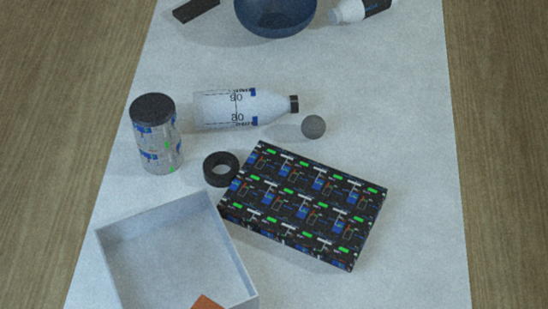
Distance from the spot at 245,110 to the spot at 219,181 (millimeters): 122
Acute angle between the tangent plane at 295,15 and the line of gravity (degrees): 58
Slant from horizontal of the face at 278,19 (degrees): 0
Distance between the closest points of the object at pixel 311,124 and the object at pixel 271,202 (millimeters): 45
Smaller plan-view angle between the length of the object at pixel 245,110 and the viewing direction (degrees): 85
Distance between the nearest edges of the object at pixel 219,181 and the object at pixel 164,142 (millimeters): 35
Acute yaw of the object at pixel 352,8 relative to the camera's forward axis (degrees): 58
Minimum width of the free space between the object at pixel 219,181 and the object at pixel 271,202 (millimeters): 4
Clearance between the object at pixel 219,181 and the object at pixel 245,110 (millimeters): 46
